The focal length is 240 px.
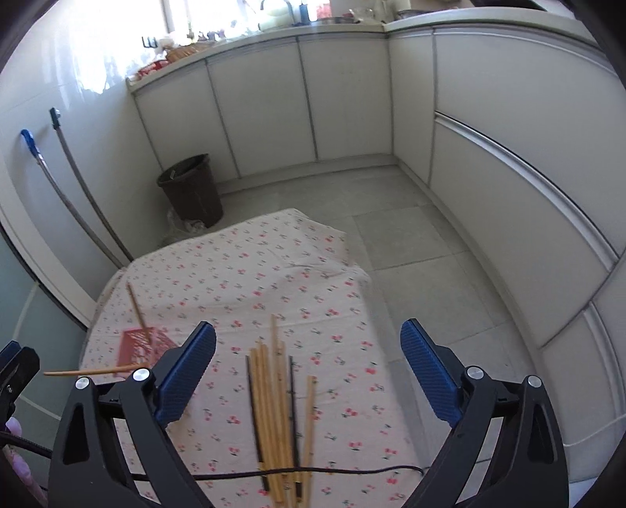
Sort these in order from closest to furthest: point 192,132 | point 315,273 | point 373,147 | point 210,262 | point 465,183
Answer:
point 315,273
point 210,262
point 465,183
point 192,132
point 373,147

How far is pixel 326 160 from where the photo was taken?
3.782ft

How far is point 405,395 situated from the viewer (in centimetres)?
46.1

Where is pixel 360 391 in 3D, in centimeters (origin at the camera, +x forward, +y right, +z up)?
(26.6, 6.5, -16.8)

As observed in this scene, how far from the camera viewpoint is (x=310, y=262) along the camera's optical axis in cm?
42.6

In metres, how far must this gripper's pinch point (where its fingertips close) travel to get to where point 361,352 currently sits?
0.211

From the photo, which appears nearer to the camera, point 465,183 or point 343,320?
point 343,320

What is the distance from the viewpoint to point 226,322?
369 millimetres

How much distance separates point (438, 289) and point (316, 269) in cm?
44.5

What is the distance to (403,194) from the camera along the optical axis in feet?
3.300

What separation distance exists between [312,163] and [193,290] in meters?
0.945

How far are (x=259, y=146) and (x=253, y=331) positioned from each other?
3.172 feet

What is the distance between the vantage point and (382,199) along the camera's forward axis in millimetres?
999

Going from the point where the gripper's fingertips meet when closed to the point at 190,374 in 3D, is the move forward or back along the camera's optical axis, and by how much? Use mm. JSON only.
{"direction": "back", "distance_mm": 49}

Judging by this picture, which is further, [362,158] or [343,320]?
[362,158]

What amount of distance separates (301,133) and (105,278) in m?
1.019

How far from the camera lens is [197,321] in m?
0.378

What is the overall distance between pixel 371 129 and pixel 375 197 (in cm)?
36.5

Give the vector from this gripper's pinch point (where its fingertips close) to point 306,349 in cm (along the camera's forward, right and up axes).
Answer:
(19.2, -0.5, -9.1)

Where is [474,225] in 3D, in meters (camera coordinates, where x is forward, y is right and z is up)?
(0.621, 0.518, 0.103)

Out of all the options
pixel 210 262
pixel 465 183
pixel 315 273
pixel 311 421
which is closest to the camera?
pixel 311 421

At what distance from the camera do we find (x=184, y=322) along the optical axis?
378 mm

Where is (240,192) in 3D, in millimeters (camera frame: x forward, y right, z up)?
(1226, -366, 355)

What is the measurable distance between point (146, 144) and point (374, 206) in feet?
3.703

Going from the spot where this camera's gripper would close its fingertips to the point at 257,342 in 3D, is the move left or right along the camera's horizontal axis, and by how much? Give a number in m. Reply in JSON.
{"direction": "left", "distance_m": 0.078}

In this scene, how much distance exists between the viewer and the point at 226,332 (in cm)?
35.7

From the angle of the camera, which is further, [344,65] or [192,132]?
[192,132]
